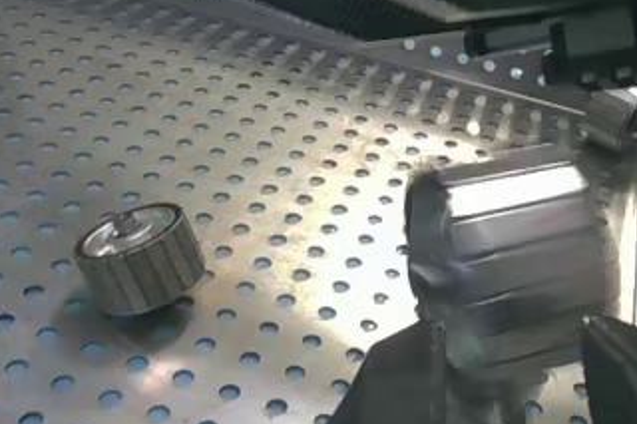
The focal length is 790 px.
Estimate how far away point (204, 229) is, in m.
0.275
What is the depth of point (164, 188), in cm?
28.9
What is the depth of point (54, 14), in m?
0.381
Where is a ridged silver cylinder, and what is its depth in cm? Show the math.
Location: (140, 261)
Edge pixels: (87, 283), (195, 236)
Size in the image = sqrt((195 - 87)^2 + (283 - 236)^2) = 118 px
Actual size: about 3.3 cm
Distance = focal length * actual size / size in the image = 790 * 3.3 / 118 = 22.1 cm
